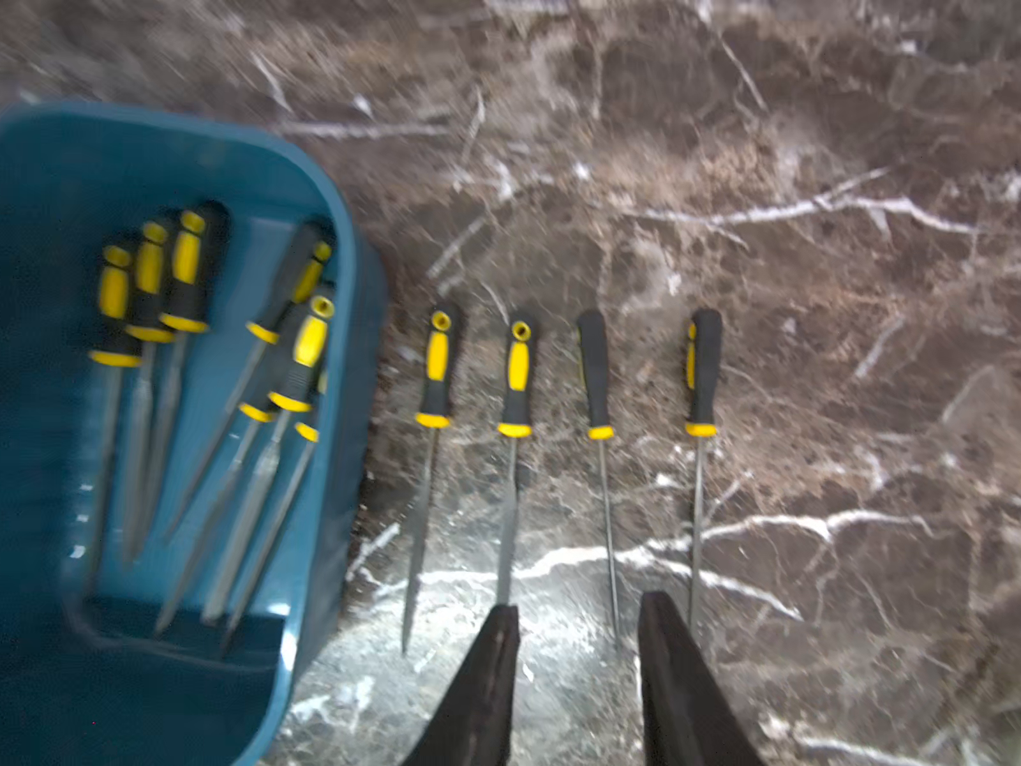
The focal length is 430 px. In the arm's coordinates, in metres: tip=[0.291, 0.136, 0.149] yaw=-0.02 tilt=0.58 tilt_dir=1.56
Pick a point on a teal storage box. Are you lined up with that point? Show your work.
Teal storage box: at (76, 692)
Spot straight below the gripper: (570, 515)
Error right in the image ≈ -0.227 m
Error up in the image ≈ -0.073 m
Image right, in the arm's axes = (cos(yaw), sin(yaw)) = (cos(-0.02), sin(-0.02)) = (1.000, -0.020)
Image up, in the arm's axes = (-sin(yaw), cos(yaw)) = (0.020, 1.000)
Move = error right * image right + error up * image up = -0.227 * (1.000, -0.020) + (-0.073) * (0.020, 1.000) = (-0.228, -0.068) m
Target = tip + move = (0.291, 0.136) + (-0.228, -0.068) = (0.063, 0.068) m
Length of the move = sqrt((-0.228)^2 + (-0.068)^2) = 0.238 m
Lined up (within 0.02 m)? 0.238 >= 0.02, so no
